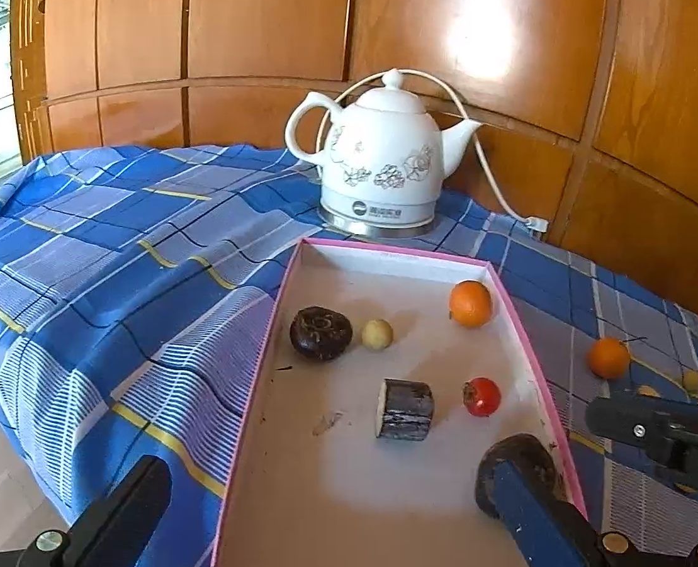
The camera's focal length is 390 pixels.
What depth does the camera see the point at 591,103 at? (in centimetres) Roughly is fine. 44
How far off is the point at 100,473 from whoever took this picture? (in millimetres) 179
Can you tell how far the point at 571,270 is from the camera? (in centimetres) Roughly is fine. 47
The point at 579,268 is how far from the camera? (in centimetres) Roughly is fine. 48
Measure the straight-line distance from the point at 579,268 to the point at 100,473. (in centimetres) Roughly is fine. 59
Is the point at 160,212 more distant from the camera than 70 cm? No
